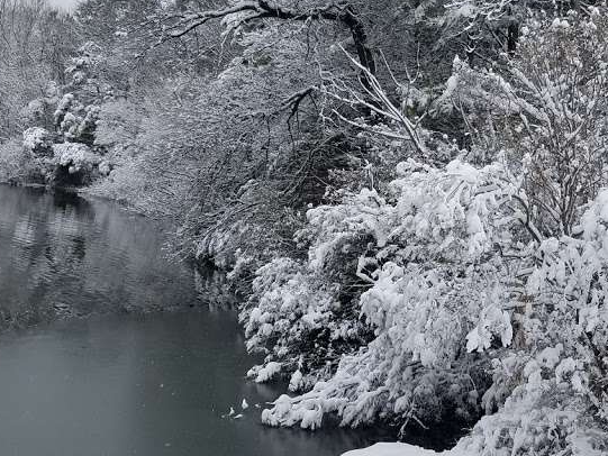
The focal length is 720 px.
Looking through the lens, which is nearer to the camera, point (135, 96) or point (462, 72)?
point (462, 72)

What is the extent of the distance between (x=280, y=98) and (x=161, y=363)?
633 centimetres

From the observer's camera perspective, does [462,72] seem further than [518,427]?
Yes

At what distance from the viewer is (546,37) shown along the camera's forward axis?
6584 millimetres

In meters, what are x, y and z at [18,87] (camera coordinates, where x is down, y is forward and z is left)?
(-8.59, 45.07, 17.23)

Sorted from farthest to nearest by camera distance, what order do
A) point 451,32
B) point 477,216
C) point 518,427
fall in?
point 451,32 > point 518,427 > point 477,216

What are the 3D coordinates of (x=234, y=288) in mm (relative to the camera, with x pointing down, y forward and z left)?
(1335, 16320, 1525)

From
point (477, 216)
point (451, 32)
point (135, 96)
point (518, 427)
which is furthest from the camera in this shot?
point (135, 96)

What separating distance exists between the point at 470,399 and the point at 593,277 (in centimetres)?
373

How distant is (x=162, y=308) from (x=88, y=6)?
18.4m

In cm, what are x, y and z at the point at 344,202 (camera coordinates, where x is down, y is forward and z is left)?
(-33, 941, -54)

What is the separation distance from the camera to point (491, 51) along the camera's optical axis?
13.2 metres

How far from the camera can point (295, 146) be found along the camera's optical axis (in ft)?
48.7

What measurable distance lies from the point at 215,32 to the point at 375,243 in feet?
30.0

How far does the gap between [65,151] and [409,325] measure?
35.9 meters

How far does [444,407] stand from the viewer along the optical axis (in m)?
9.36

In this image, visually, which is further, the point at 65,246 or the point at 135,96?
the point at 135,96

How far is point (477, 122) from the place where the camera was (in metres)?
9.03

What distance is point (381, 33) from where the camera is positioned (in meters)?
14.6

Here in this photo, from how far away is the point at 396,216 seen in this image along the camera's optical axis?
289 inches

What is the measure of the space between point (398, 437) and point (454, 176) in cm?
424

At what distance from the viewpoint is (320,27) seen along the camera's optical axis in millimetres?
15456

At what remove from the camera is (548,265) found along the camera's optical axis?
5.55 metres
